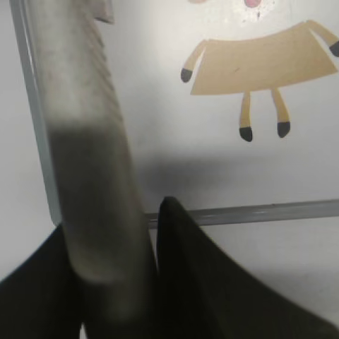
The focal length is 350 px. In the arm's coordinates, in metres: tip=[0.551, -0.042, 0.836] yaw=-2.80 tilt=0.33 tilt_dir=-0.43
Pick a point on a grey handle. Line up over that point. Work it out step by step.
Grey handle: at (82, 127)
Where the gripper would land: (125, 229)
Offset right in the picture: about 0.000 m
Offset up in the picture: about 0.040 m
Picture right, in the arm's axes = (cos(yaw), sin(yaw)) = (cos(-2.80), sin(-2.80)) = (-0.942, -0.335)
Picture up, in the arm's axes = (-sin(yaw), cos(yaw)) = (0.335, -0.942)
Move = offset right * picture right + offset up * picture up = 0.000 * (-0.942, -0.335) + 0.040 * (0.335, -0.942) = (0.013, -0.038) m
Goal = tip + move = (0.551, -0.042) + (0.013, -0.038) = (0.564, -0.080) m
Length of the move = sqrt(0.013^2 + (-0.038)^2) = 0.040 m
Lined up before the move (within 0.02 m)? 0.040 >= 0.02, so no
